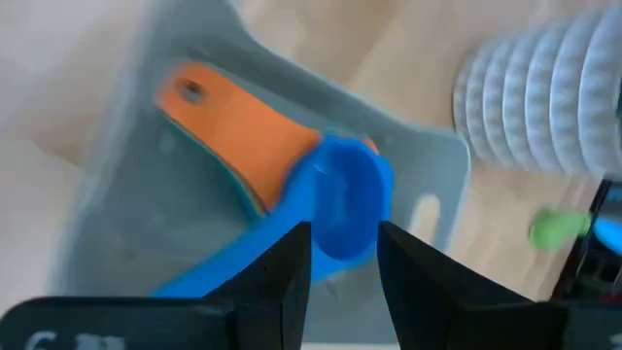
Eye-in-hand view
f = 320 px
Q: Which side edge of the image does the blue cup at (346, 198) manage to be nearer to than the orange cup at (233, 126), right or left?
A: Right.
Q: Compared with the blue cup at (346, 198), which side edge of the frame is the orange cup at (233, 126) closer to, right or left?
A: Left.
